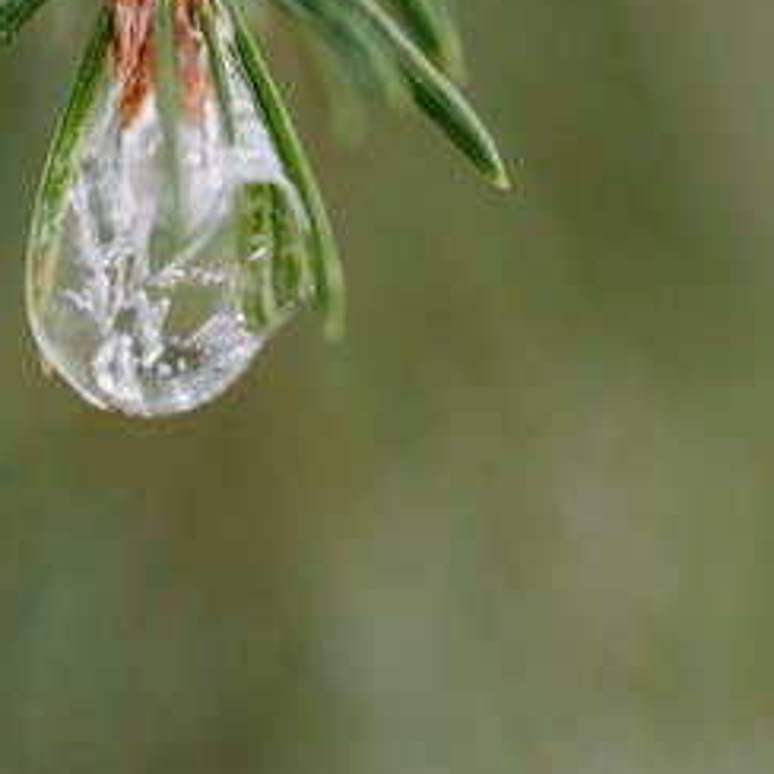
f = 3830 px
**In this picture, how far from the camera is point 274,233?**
0.099 meters

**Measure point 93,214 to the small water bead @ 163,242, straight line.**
0.003 meters

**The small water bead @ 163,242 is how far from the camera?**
0.101 meters

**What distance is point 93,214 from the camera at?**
0.103 meters

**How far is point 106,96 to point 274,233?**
0.006 meters

